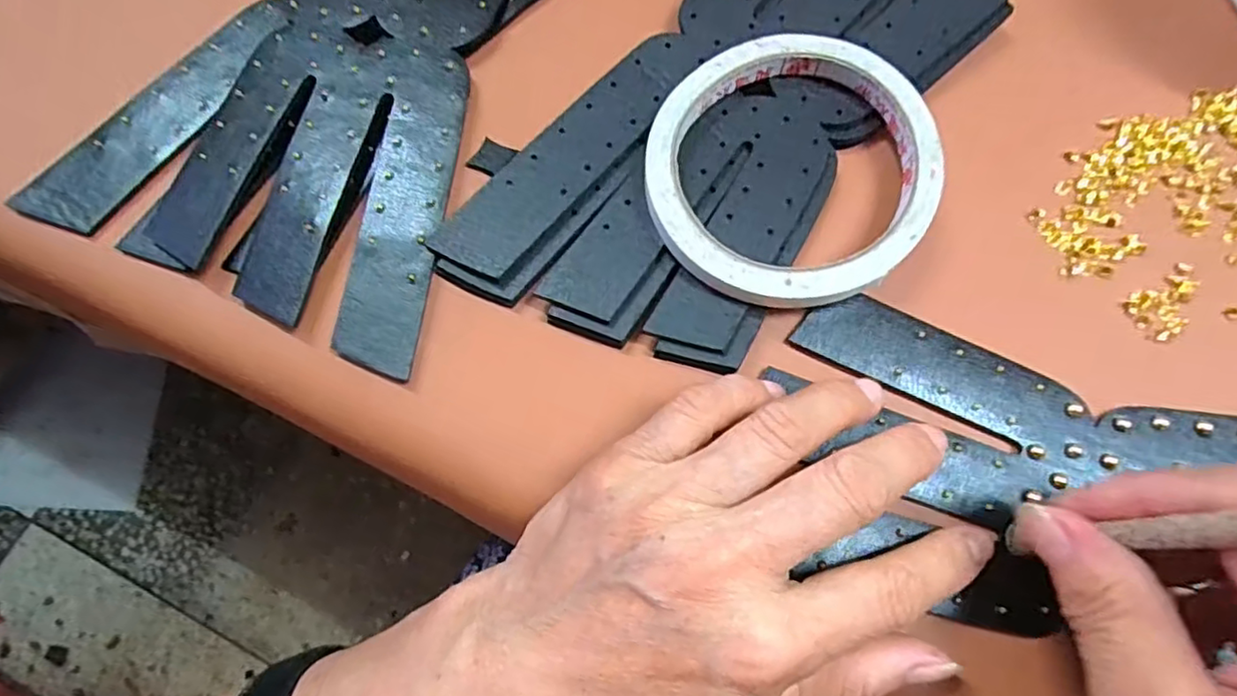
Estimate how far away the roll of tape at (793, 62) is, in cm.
21.1
